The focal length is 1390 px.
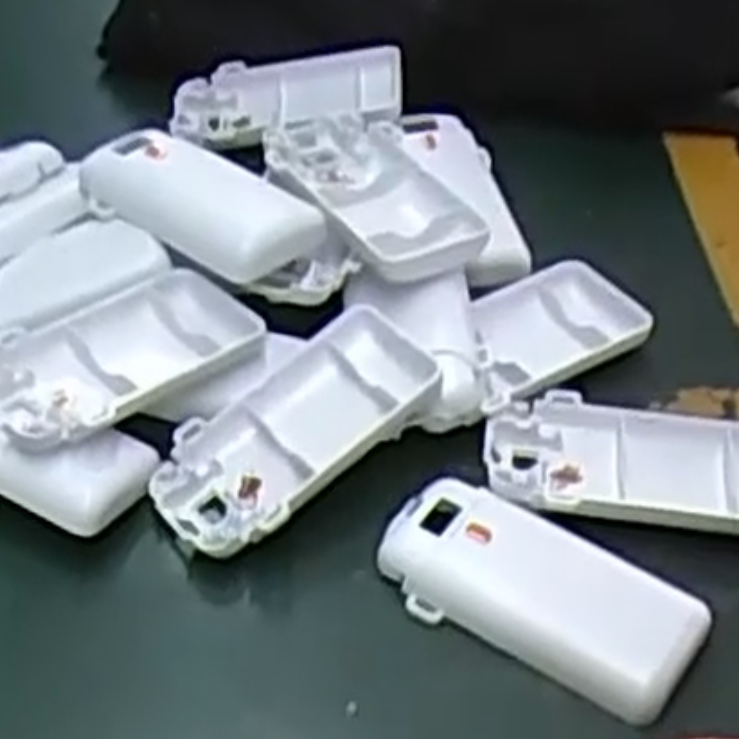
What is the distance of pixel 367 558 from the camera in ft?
1.390

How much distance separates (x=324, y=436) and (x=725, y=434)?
0.433 ft

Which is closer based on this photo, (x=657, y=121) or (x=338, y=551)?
(x=338, y=551)

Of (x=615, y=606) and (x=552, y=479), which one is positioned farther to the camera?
(x=552, y=479)

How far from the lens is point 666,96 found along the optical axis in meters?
0.606

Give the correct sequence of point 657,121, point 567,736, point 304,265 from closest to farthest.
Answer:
point 567,736, point 304,265, point 657,121

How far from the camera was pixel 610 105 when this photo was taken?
608mm

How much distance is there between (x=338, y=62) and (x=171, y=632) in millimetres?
287

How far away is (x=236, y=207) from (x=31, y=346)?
3.50 inches

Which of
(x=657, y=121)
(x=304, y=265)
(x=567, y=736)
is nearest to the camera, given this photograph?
(x=567, y=736)

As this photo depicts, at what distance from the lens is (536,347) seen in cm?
50.1

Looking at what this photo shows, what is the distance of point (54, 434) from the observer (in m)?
0.414

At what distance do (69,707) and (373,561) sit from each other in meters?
0.101

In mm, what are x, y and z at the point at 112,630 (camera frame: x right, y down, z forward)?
(-76, 77, 403)

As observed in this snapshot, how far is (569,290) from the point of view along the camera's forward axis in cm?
50.9

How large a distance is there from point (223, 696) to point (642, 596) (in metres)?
0.127

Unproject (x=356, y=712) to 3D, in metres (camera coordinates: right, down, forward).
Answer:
(-0.004, 0.097, 0.389)

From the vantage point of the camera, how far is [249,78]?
1.978 feet

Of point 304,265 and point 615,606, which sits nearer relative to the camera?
point 615,606

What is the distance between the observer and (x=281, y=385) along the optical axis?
45.3 centimetres

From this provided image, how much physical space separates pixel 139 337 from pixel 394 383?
94mm

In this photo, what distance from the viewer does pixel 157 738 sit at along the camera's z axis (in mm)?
378

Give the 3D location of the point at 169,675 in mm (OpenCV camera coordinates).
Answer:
(-57, 88, 393)
